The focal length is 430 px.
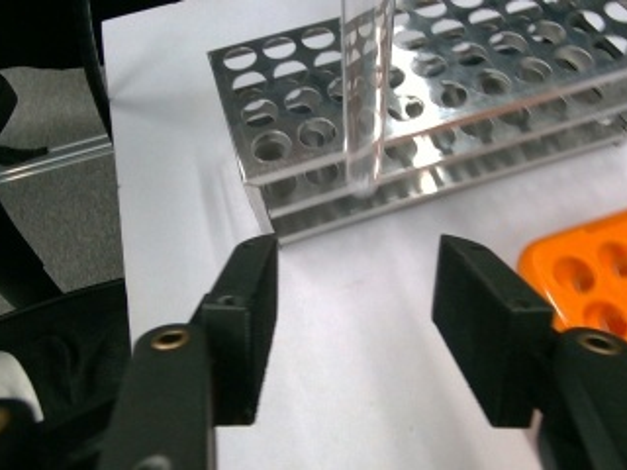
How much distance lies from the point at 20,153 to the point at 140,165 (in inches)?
45.15

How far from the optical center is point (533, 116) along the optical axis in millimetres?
240

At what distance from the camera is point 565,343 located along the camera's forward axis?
0.216ft

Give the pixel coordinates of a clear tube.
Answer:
(367,93)

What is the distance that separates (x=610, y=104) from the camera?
24.1cm

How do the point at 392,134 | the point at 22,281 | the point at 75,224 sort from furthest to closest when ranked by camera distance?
the point at 75,224, the point at 22,281, the point at 392,134

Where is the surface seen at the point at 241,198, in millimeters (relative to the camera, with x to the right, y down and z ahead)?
(-48, -24, 284)

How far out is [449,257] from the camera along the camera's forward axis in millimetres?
95

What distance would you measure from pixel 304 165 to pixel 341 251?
0.073 metres

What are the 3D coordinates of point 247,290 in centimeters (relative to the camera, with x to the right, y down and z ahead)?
(-1.2, 1.0, 7.7)

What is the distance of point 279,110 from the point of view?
21.8 cm

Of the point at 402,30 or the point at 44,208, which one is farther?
the point at 44,208

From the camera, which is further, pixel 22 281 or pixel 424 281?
pixel 22 281

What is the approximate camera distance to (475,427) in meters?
0.203

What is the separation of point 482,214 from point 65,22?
1247 millimetres

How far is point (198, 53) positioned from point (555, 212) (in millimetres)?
301

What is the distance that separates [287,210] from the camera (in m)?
0.228

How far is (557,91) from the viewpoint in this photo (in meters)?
0.212
